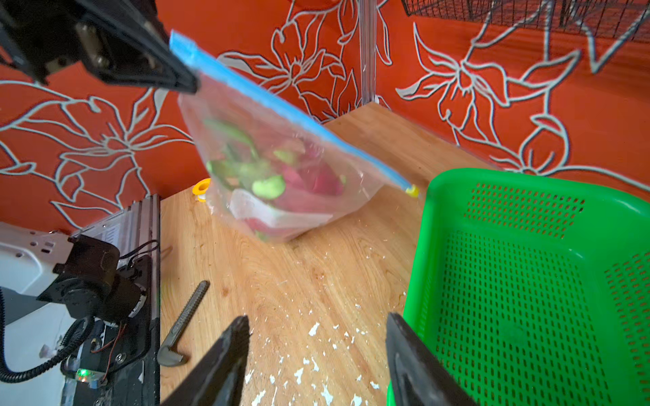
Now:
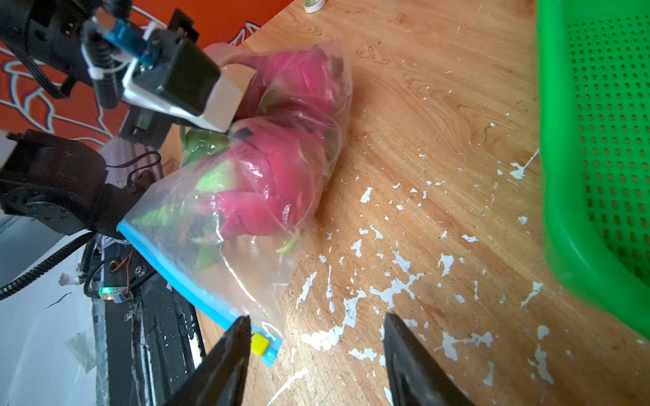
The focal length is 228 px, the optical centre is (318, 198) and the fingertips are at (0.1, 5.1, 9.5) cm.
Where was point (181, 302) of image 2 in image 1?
[148, 396]
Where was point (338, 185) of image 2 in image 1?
[296, 314]
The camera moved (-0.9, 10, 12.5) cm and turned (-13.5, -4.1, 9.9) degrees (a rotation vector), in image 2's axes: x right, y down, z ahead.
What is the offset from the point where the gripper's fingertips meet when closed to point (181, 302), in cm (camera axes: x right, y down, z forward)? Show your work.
Match in image 1: (148, 396)
Lens distortion: small, but non-square pixels can throw off triangulation
Estimated depth ≈ 27.4 cm
Right of the camera ≈ -16.5 cm
Down from the camera ≈ 11.8 cm
From the fingertips = (right, down, depth) - fingertips = (-16.5, 11.8, 27.4) - (0.1, 5.1, 9.5) = (-16.6, 6.7, 17.9) cm
Between the fingers? no
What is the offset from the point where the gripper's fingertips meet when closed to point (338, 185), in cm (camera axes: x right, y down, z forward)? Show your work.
Match in image 1: (296, 314)
Lens distortion: small, but non-square pixels can throw off triangulation
Estimated depth ≈ 27.3 cm
Right of the camera ≈ 2.4 cm
Down from the camera ≈ -1.4 cm
From the fingertips = (right, down, depth) - fingertips = (2.4, -1.4, 27.3) - (0.1, 5.1, 9.5) = (2.3, -6.5, 17.8) cm
Between the fingers? no
